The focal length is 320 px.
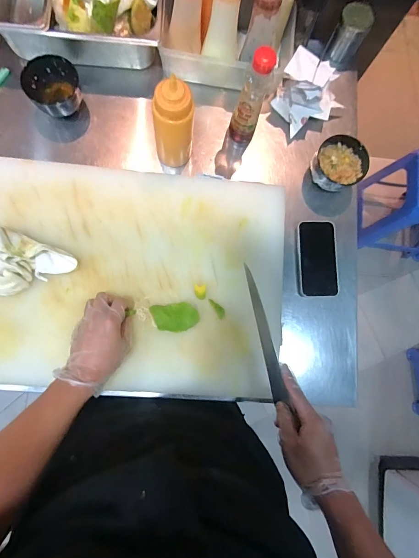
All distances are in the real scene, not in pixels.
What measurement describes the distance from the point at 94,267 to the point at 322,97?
547mm

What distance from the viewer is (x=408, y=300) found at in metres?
1.458

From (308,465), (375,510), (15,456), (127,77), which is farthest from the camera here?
(375,510)

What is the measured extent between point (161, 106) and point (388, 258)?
1.315m

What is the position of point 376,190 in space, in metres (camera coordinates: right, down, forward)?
(0.822, -0.434, 1.569)

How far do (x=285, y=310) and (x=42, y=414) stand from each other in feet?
1.393

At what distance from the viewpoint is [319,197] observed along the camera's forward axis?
25.33 inches

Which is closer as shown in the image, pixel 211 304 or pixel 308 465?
pixel 308 465

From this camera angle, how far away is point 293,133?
0.632 meters

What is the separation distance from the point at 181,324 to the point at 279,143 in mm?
414

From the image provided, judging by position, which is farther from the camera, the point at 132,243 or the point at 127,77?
the point at 127,77

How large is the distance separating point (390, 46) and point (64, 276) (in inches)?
82.20

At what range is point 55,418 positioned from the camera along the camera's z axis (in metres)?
0.402

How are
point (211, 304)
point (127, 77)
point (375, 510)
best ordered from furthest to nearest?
point (375, 510), point (127, 77), point (211, 304)

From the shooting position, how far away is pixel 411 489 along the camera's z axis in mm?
1056

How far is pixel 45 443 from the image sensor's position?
380 mm

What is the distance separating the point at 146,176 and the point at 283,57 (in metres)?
0.369

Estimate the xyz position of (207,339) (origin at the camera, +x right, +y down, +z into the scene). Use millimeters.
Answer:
(-4, 106, 558)

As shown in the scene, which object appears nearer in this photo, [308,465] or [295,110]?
[308,465]

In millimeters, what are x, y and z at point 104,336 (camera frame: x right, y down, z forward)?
(-155, 85, 472)

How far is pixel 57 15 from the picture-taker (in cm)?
54.4

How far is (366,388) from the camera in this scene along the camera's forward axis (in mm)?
1478

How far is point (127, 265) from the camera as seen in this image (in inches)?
22.44
